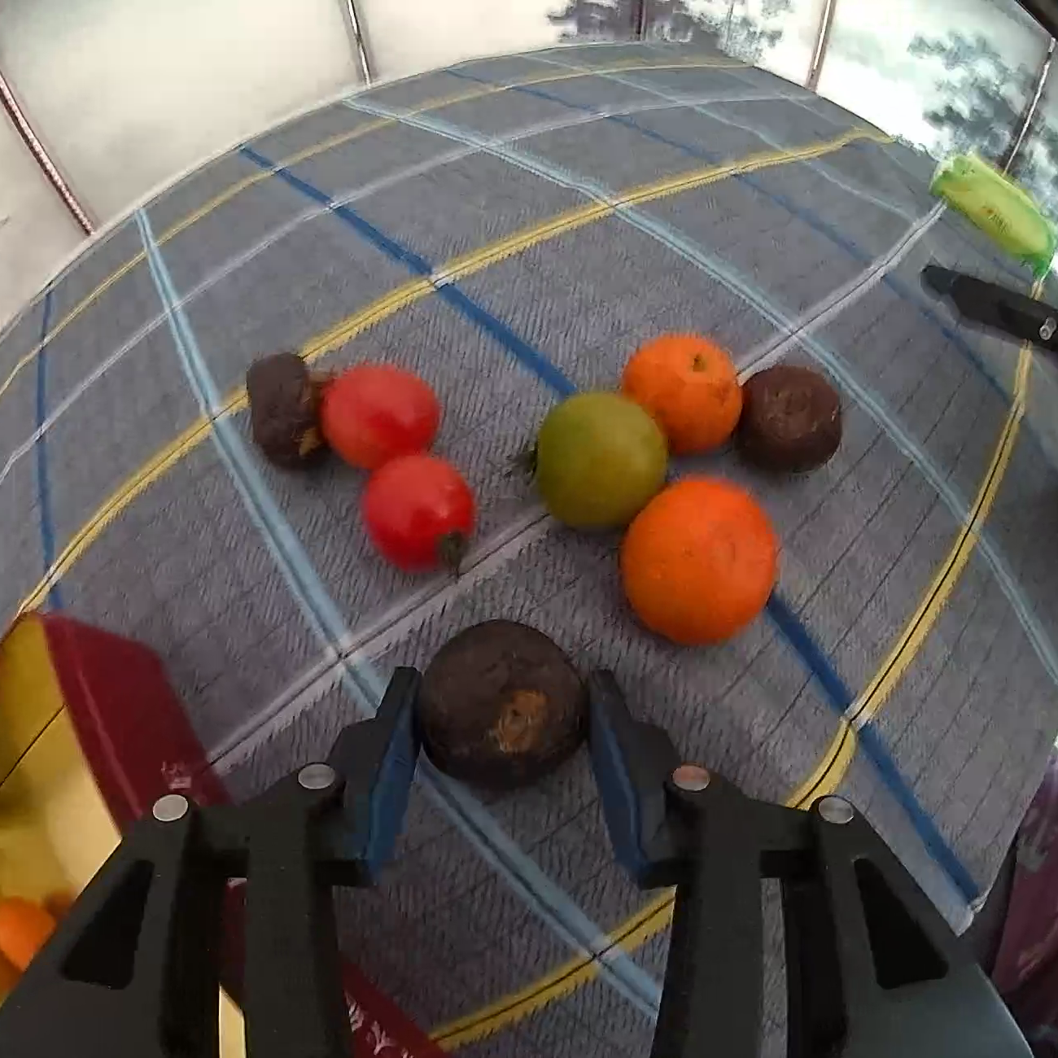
Input: The green fruit at x=601, y=449 and the dark brown fruit at x=500, y=703: distance?
Output: approx 6.3 cm
Input: Planning a pinch grasp on the dark brown fruit at x=500, y=703: how wide is it?
Output: Around 3.9 cm, I'd say.
Input: Does a 7 cm opening suffice to grasp the green fruit at x=601, y=449 across its width?
Output: Yes.
